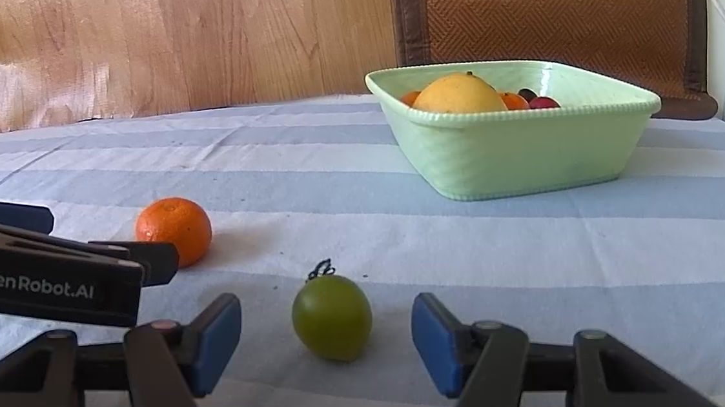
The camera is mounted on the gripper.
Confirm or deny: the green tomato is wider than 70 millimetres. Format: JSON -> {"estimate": false}
